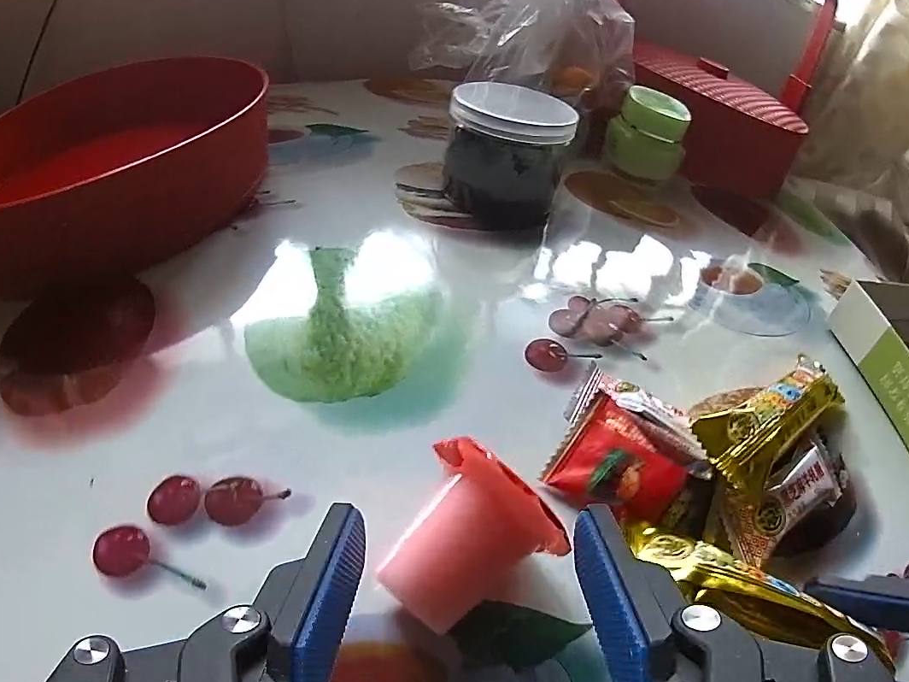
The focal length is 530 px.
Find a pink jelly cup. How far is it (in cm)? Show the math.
Pixel: (459, 545)
Edges: (391, 594), (522, 480)
Span in the image = √((522 − 391)² + (594 − 480)²) = 174 px
True span ≈ 4.3 cm
Depth = focal length × true span / span in the image = 530 × 4.3 / 174 = 13.1 cm
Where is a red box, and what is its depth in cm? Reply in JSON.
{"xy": [715, 101], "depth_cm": 32.9}
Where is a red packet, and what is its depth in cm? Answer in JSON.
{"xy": [613, 460], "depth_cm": 16.5}
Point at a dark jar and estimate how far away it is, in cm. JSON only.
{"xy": [507, 152], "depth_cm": 25.2}
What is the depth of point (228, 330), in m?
0.196
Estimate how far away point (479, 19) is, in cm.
29.2
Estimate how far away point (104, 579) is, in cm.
12.5
